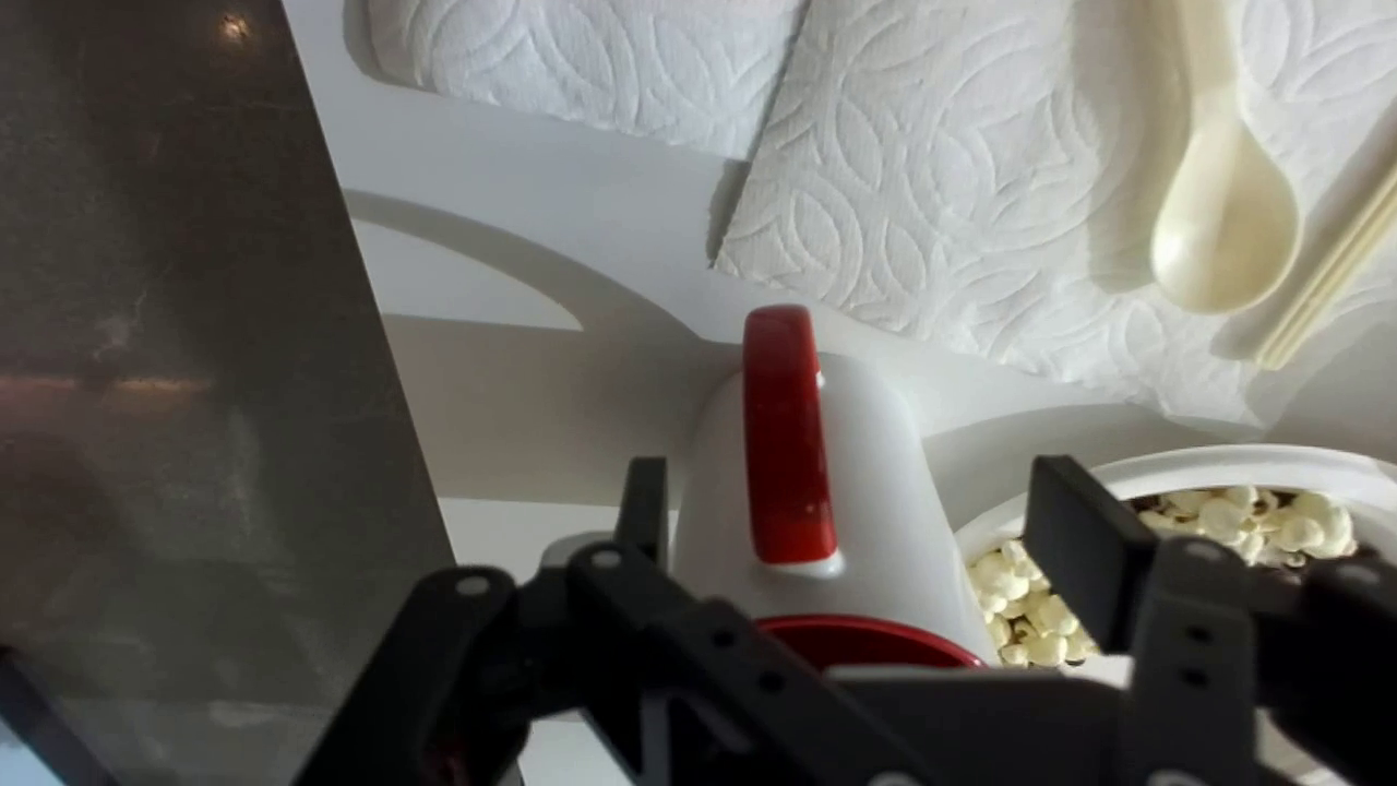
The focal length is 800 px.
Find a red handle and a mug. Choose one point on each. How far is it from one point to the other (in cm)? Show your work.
Red handle: pixel (788, 478), depth ≈ 15.5 cm
Mug: pixel (812, 531), depth ≈ 15.6 cm
Offset in the image plane ≈ 1.1 cm
Depth offset = 15.6 − 15.5 = 0.1 cm
Straight-line distance = √(offset in the image plane² + depth offset²) = √(1.1² + 0.1²) = 1.1 cm
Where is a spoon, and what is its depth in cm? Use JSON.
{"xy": [1225, 241], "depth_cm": 21.0}
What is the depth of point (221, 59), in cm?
93.0
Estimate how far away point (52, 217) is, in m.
1.060
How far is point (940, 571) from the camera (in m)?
0.176
